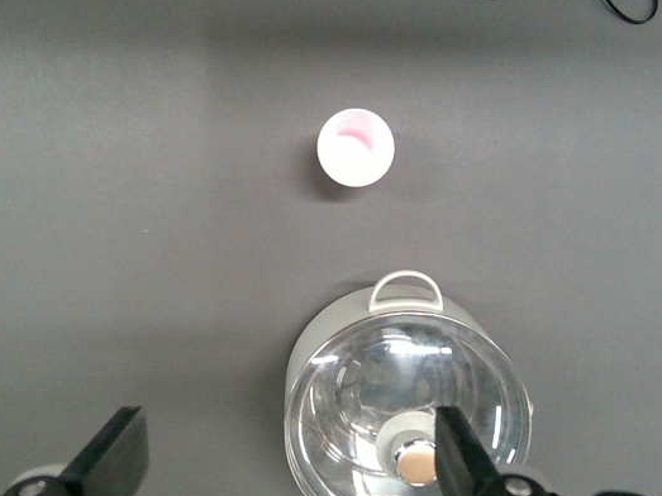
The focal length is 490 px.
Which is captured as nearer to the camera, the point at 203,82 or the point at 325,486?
the point at 325,486

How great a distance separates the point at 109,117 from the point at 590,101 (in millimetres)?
562

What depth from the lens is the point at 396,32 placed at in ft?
1.85

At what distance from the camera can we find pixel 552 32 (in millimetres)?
571

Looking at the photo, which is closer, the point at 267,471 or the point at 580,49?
the point at 580,49

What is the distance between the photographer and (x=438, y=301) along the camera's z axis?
484 millimetres

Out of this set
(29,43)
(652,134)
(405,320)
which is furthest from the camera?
(652,134)

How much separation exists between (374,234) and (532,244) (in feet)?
0.63

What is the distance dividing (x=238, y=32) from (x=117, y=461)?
20.76 inches

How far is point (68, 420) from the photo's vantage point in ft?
1.96

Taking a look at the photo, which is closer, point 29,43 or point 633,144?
point 29,43

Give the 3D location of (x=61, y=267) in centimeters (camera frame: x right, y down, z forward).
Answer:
(-32.5, 2.4, 57.6)

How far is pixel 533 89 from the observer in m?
0.58

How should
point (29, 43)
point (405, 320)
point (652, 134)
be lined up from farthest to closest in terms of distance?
point (652, 134) > point (29, 43) > point (405, 320)

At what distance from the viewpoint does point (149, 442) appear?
606mm

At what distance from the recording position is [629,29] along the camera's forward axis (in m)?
0.57

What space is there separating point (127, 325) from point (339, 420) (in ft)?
0.92

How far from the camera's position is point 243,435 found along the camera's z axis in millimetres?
610

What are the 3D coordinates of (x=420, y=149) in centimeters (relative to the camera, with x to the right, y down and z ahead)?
(10.5, -11.5, 58.0)

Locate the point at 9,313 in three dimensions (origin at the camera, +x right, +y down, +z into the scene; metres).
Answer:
(-0.393, 0.080, 0.580)

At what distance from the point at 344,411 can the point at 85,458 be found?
1.619 ft

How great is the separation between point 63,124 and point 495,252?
20.96 inches

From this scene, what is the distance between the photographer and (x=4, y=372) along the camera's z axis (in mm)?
588
